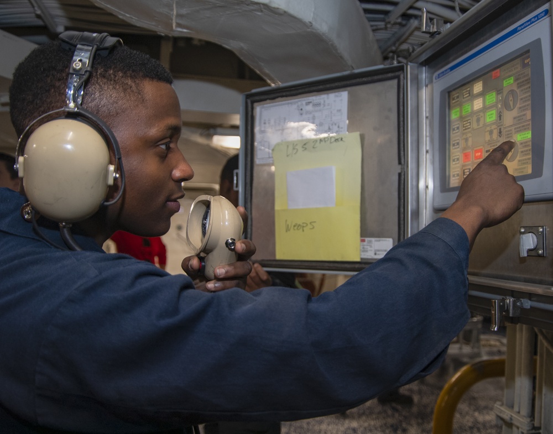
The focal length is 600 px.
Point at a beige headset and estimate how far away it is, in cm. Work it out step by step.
Pixel: (70, 145)
Edge pixels: (70, 246), (87, 32)
Apparent size = sqrt((87 - 70)^2 + (246 - 32)^2) = 215 px
Actual size ≈ 26.4 cm
Depth = focal length * actual size / apparent size = 600 * 26.4 / 215 = 73.7 cm
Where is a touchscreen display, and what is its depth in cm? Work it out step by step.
Pixel: (490, 120)
Edge pixels: (457, 186), (526, 51)
Apparent size = sqrt((526 - 457)^2 + (186 - 51)^2) = 152 px
Actual size ≈ 24.1 cm
Depth = focal length * actual size / apparent size = 600 * 24.1 / 152 = 95.1 cm
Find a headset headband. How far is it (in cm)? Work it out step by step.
Pixel: (83, 59)
Edge pixels: (67, 105), (93, 33)
Apparent size = sqrt((93 - 67)^2 + (105 - 33)^2) = 77 px
Actual size ≈ 10.2 cm
Depth = focal length * actual size / apparent size = 600 * 10.2 / 77 = 79.5 cm
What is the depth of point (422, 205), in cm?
109.3
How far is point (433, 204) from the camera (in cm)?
108.1
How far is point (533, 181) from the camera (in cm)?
86.7
